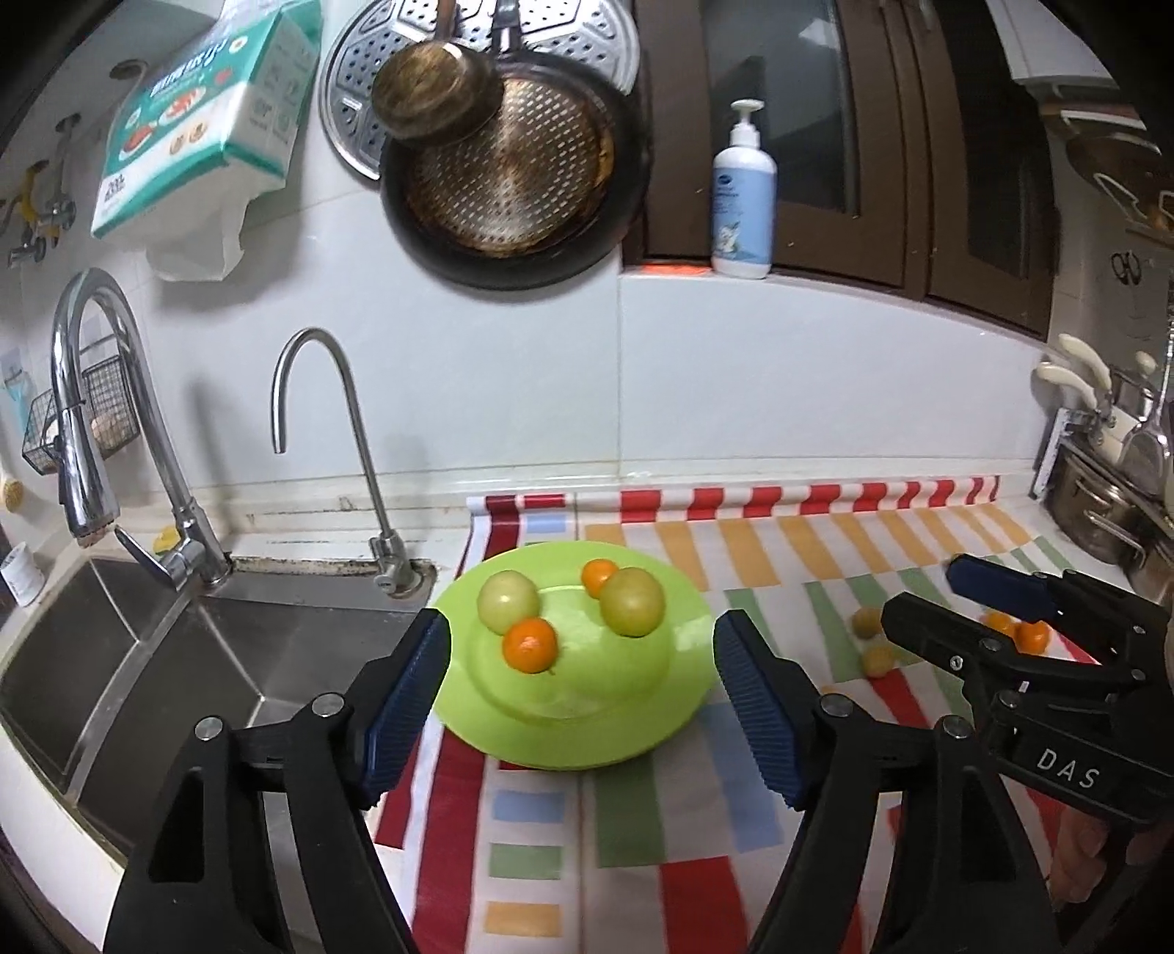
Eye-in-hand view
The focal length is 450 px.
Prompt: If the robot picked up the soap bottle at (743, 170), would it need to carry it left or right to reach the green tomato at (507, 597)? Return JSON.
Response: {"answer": "left"}

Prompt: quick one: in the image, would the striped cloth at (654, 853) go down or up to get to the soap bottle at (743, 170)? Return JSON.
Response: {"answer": "up"}

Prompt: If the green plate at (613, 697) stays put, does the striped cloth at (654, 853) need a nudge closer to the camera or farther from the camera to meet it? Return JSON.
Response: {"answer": "farther"}

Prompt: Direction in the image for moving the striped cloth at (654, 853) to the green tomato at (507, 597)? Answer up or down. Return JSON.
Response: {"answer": "up"}

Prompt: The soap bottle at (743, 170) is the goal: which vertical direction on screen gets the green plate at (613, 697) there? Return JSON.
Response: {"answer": "up"}

